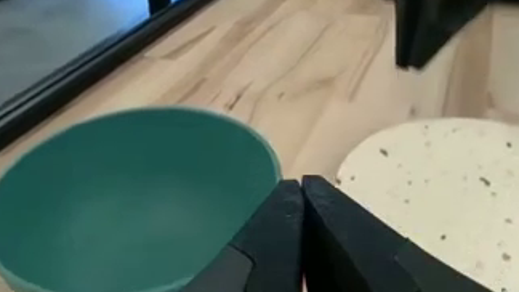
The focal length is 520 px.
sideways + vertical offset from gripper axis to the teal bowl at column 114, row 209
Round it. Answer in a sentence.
To aim the arm at the teal bowl, jog it 4 in left and 4 in down.
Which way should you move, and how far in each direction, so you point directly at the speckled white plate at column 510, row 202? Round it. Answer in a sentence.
Pointing the fingers straight at the speckled white plate calls for a shift of 6 in right and 5 in down.
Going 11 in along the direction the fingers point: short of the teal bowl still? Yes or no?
No.
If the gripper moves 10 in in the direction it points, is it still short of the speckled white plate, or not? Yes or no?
No.
